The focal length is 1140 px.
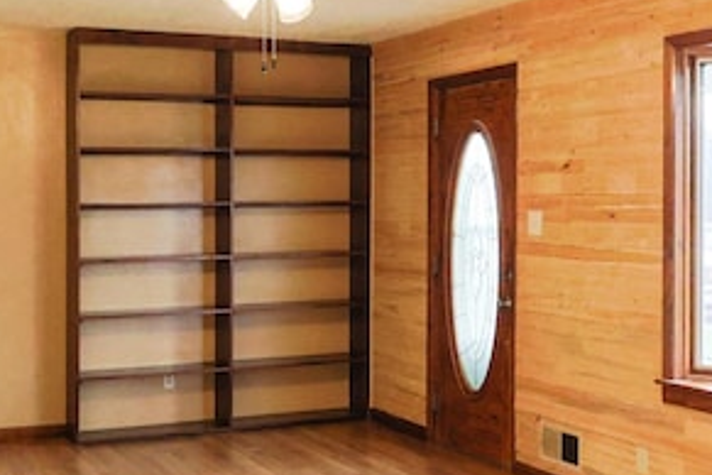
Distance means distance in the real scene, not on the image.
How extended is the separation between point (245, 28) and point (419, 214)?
1.57m

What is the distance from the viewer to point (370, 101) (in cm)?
758

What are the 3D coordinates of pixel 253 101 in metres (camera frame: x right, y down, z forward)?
(-0.66, -0.87, 7.27)

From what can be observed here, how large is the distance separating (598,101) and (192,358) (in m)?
3.25

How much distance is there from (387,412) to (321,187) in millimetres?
1543

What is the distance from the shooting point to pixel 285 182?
24.6 feet

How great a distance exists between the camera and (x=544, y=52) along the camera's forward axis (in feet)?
18.9

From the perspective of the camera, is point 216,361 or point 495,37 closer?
point 495,37

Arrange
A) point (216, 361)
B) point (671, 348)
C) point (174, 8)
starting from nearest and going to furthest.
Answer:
point (671, 348) < point (174, 8) < point (216, 361)

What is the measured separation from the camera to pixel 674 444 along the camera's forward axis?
16.2ft

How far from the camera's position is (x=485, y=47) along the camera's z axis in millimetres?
6274

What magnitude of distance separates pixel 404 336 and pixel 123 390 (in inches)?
70.7

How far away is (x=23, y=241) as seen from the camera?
22.9 feet

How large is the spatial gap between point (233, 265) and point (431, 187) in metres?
1.41

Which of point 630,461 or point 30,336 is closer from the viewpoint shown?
point 630,461

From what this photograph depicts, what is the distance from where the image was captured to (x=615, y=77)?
5248 millimetres

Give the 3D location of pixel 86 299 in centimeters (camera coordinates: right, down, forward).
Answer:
(-166, 38, 700)

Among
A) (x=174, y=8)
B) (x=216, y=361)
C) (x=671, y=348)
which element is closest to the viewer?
(x=671, y=348)

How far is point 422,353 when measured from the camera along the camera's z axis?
276 inches

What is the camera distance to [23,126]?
22.8 feet

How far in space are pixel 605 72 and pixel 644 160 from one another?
51 centimetres

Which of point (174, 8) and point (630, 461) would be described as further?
point (174, 8)

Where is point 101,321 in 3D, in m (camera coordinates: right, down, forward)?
(-1.58, 0.52, 7.04)
